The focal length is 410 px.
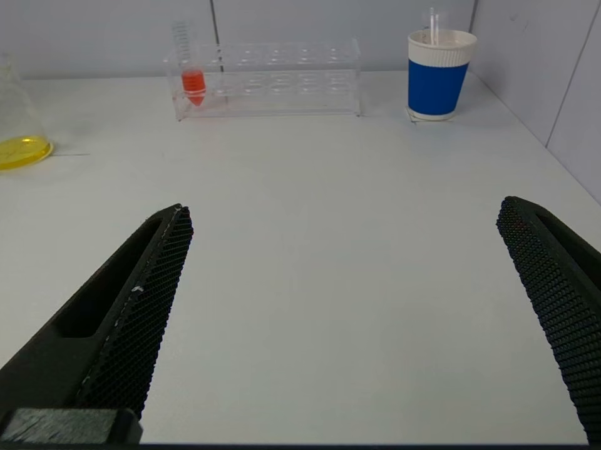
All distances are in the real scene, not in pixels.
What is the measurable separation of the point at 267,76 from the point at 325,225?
352 mm

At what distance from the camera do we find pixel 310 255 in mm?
318

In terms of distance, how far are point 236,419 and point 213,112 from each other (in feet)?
1.360

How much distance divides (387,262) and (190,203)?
0.619 feet

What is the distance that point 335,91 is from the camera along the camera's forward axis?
0.563 m

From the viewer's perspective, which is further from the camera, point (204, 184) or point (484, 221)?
point (204, 184)

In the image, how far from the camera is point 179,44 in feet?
1.961

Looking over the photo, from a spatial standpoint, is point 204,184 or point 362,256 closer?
point 362,256

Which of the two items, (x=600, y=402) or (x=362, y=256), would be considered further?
(x=362, y=256)

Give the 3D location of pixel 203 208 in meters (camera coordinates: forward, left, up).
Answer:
(0.374, 0.088, 0.015)

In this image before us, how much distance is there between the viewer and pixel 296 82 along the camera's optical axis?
1.938ft

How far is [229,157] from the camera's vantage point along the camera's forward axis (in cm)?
44.7

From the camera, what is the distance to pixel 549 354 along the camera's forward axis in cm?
23.8

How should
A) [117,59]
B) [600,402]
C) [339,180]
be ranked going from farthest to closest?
[117,59], [339,180], [600,402]

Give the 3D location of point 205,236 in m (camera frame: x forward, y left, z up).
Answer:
(0.341, 0.079, -0.010)

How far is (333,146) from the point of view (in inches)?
17.98

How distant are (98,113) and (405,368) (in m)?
0.521

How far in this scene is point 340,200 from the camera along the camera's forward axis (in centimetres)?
37.5

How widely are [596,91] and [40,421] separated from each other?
0.455 meters

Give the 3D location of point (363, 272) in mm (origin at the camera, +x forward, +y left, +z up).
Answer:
(301, -47, -35)

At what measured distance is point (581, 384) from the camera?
0.268ft

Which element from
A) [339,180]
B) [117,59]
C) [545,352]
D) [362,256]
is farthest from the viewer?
[117,59]

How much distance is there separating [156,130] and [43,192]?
0.501 feet
